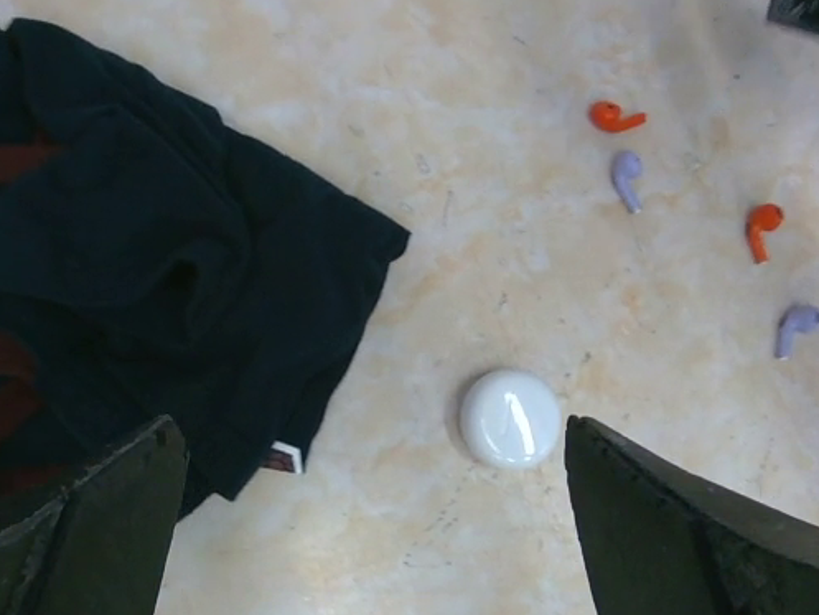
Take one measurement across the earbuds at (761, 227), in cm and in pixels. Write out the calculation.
Actual size ≈ 2.7 cm
Edges: (751, 251), (771, 204)
Apparent size = √((771 − 751)² + (251 − 204)²) = 51 px
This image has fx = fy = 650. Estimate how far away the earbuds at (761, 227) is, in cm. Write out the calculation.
Distance from the camera = focal length × actual size / apparent size = 650 × 2.7 / 51 = 34.4 cm
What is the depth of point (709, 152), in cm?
35.8
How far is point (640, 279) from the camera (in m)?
0.345
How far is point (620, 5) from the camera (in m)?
0.358
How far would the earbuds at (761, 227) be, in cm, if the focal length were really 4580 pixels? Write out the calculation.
Distance from the camera = focal length × actual size / apparent size = 4580 × 2.7 / 51 = 242.5 cm
